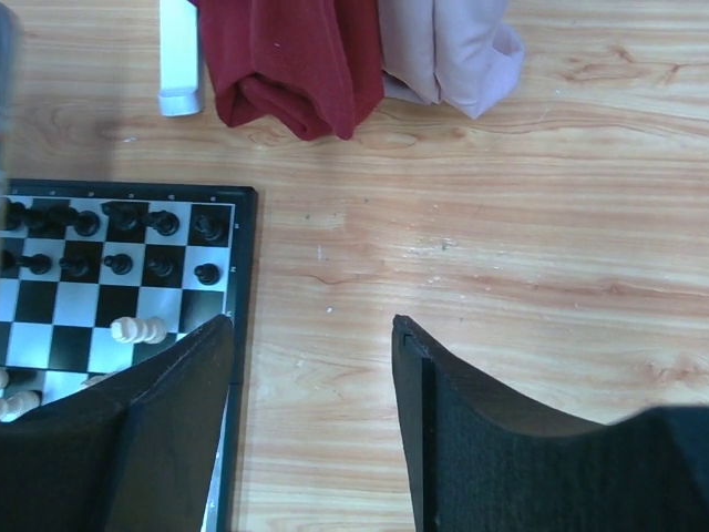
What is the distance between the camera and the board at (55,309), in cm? Its depth is about 34.7 cm.
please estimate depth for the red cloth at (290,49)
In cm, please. Maybe 24.4 cm.
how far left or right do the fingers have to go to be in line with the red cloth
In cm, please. My estimate is 1.5 cm to the left.
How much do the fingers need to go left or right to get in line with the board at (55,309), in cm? About 19.6 cm to the left, I think.
